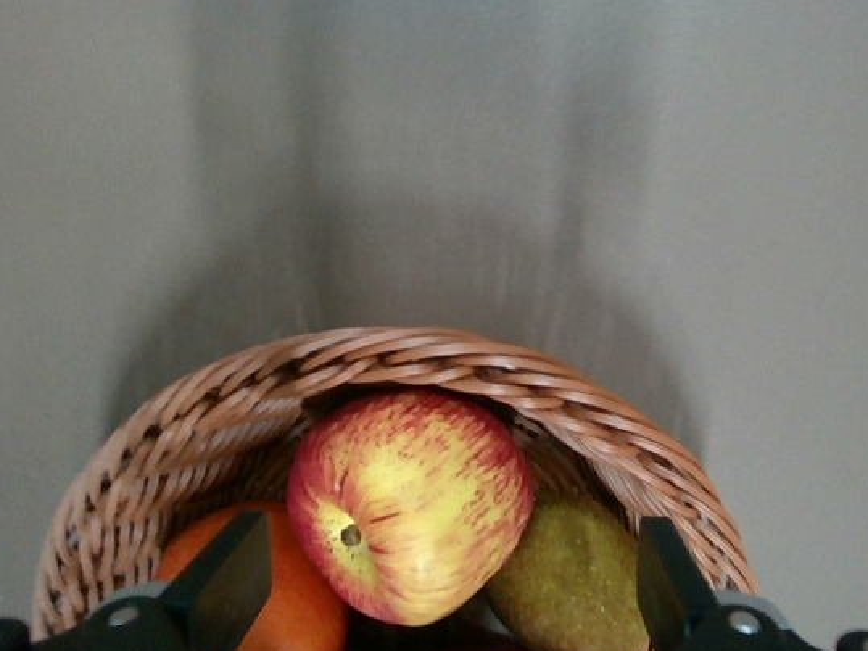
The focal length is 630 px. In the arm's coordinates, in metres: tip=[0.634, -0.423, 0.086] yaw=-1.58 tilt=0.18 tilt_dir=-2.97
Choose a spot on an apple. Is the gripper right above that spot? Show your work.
Apple: pixel (409, 495)
Going straight down, the gripper lands at: (455, 544)
Offset right in the picture ≈ -0.012 m
Offset up in the picture ≈ 0.014 m
Picture right, in the arm's axes = (cos(yaw), sin(yaw)) = (cos(-1.58), sin(-1.58)) = (-0.009, -1.000)
Picture up, in the arm's axes = (-sin(yaw), cos(yaw)) = (1.000, -0.009)
Move = offset right · picture right + offset up · picture up = -0.012 · (-0.009, -1.000) + 0.014 · (1.000, -0.009) = (0.014, 0.012) m
Target = tip + move = (0.634, -0.423) + (0.014, 0.012) = (0.648, -0.411) m
Length of the move = √(0.014² + 0.012²) = 0.018 m
Lined up (within 0.02 m)? 0.018 < 0.02, so yes
